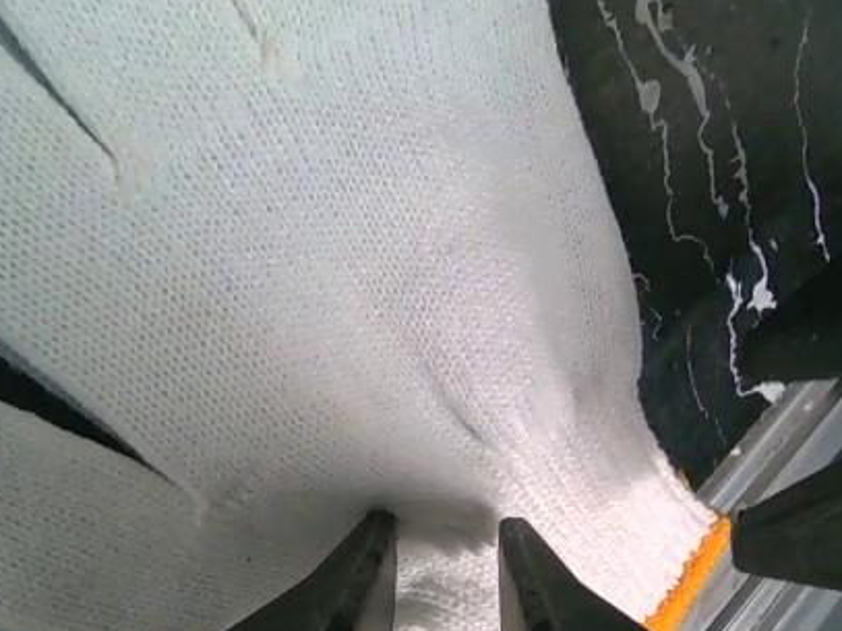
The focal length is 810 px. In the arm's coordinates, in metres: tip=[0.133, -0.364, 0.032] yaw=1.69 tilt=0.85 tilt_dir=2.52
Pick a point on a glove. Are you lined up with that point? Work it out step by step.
Glove: pixel (265, 191)
Going straight down, the gripper lands at: (443, 531)
Gap right in the image ≈ -0.027 m
Gap up in the image ≈ 0.060 m
Image right, in the arm's axes = (cos(yaw), sin(yaw)) = (cos(1.69), sin(1.69)) = (-0.119, 0.993)
Image up, in the arm's axes = (-sin(yaw), cos(yaw)) = (-0.993, -0.119)
Move = gap right × image right + gap up × image up = -0.027 × (-0.119, 0.993) + 0.060 × (-0.993, -0.119) = (-0.056, -0.034) m
New position = tip + move = (0.133, -0.364) + (-0.056, -0.034) = (0.077, -0.398) m
Distance to move = √((-0.056)² + (-0.034)²) = 0.066 m
Lined up (within 0.02 m)? 0.066 ≥ 0.02, so no
